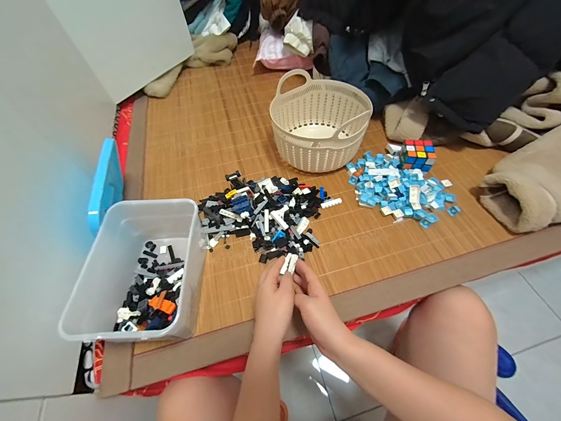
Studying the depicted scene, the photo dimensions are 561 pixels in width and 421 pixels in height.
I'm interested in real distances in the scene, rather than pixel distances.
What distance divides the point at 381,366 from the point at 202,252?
35.6 cm

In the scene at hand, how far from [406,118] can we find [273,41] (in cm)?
53.0

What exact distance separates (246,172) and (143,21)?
24.74 inches

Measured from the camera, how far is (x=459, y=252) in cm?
46.9

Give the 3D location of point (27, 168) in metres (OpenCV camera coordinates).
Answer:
(-0.440, -0.072, 0.425)

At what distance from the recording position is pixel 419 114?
0.621 m

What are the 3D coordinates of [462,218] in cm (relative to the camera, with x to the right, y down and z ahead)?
(37.9, 1.6, 50.6)

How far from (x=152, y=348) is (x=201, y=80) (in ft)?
2.740

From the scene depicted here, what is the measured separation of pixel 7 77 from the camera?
17.30 inches

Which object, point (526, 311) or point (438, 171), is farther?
point (526, 311)

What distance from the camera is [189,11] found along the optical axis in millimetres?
856

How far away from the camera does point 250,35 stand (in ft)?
3.298

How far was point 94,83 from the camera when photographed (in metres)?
0.646

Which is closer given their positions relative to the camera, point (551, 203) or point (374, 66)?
point (551, 203)

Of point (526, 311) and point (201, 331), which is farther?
point (526, 311)

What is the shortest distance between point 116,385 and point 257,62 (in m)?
0.940

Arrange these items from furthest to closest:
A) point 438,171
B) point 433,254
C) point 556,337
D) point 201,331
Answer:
1. point 556,337
2. point 438,171
3. point 433,254
4. point 201,331

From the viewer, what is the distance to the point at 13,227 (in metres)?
0.368

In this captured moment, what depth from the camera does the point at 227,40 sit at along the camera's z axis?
914 mm

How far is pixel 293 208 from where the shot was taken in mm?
529

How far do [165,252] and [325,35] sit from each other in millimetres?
691

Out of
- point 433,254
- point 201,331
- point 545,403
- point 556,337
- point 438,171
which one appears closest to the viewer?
point 201,331

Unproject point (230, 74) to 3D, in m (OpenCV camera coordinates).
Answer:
(-0.181, -0.493, 0.886)
